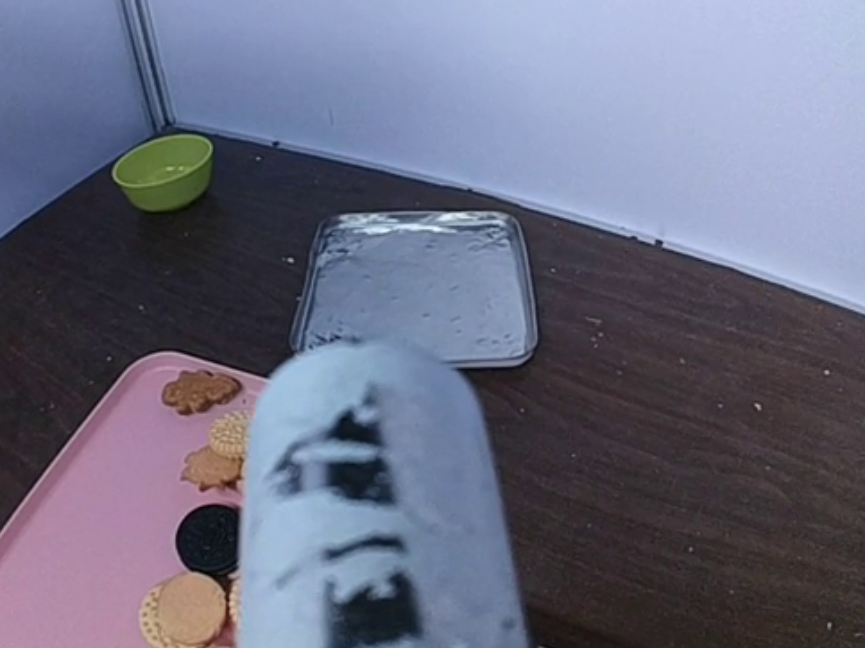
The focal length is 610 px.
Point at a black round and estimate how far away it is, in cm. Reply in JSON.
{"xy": [210, 528], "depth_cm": 33.3}
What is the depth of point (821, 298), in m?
0.482
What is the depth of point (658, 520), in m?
0.330
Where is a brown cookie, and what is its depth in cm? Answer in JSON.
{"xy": [201, 389], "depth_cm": 41.9}
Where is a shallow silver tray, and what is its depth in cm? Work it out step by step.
Location: (436, 281)
Edge pixels: (305, 289), (530, 289)
Apparent size = 530 - 305 = 225 px
Actual size ≈ 18.8 cm
Distance = focal length * actual size / apparent size = 610 * 18.8 / 225 = 51.0 cm
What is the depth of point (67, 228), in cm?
62.7
